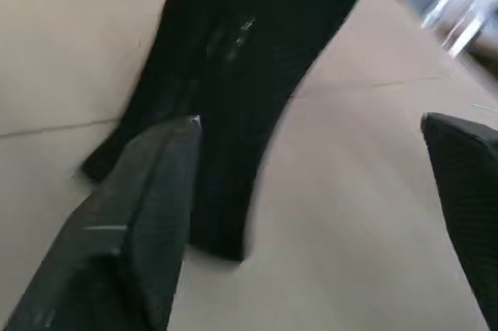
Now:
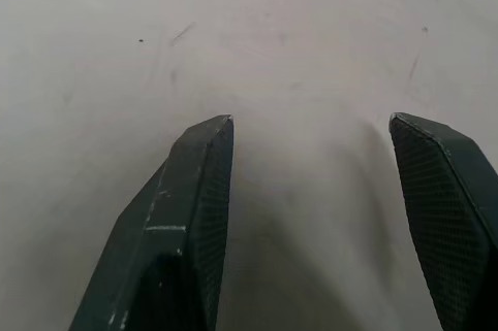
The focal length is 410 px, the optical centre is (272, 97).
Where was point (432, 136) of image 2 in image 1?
on the gripper
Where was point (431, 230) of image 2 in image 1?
on the gripper
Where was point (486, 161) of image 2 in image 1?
on the gripper
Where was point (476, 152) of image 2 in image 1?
on the gripper
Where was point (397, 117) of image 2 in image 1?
on the gripper
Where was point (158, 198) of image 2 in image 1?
on the gripper
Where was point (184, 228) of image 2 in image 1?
on the gripper
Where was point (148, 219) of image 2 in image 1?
on the gripper
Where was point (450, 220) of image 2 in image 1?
on the gripper
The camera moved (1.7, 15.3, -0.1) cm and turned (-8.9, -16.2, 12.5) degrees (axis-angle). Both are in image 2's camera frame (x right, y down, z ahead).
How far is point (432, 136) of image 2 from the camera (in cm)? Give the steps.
Same point in image 1: it moves with the camera, so can't triangulate
Estimated depth ~ 7.9 cm
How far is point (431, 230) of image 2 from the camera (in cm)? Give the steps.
Same point in image 1: it moves with the camera, so can't triangulate
Estimated depth ~ 7.6 cm
